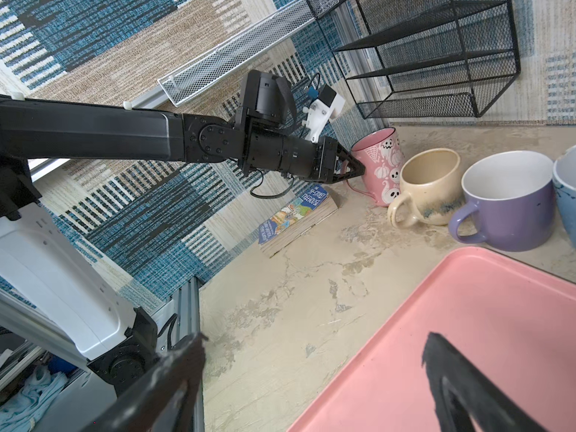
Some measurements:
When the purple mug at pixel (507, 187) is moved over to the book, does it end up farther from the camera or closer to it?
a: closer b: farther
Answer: b
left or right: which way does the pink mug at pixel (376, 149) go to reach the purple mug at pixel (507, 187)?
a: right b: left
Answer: a
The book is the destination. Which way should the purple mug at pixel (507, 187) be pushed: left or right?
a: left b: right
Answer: a
